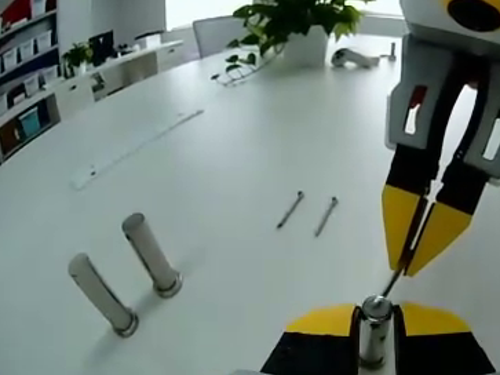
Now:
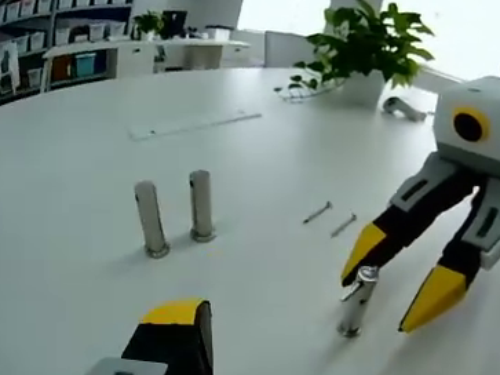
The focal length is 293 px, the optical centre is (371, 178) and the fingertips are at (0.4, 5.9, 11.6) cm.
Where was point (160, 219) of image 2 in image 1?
[110, 290]
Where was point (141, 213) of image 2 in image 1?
[86, 292]
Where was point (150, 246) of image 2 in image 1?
[115, 324]
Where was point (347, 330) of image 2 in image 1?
[370, 363]
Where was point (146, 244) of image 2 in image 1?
[111, 323]
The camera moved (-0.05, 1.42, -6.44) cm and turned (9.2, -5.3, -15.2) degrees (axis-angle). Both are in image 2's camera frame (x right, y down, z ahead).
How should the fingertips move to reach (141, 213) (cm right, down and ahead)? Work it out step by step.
Same point in image 1: (86, 292)
Lens distortion: too large to triangulate
Depth ≈ 17.7 cm
Right of the camera ≈ -18.3 cm
Down from the camera ≈ 2.7 cm
From the fingertips = (right, down, depth) − fingertips = (-18.3, 2.7, 17.7) − (0.4, 5.9, 11.6) = (-18.7, -3.2, 6.1) cm
Between the fingers? no
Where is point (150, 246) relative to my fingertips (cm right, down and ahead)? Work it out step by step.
Same point in image 1: (115, 324)
Lens distortion: too large to triangulate
Depth ≈ 19.1 cm
Right of the camera ≈ -18.8 cm
Down from the camera ≈ 5.8 cm
From the fingertips = (right, down, depth) − fingertips = (-18.8, 5.8, 19.1) − (0.4, 5.9, 11.6) = (-19.2, -0.1, 7.5) cm
Between the fingers? no
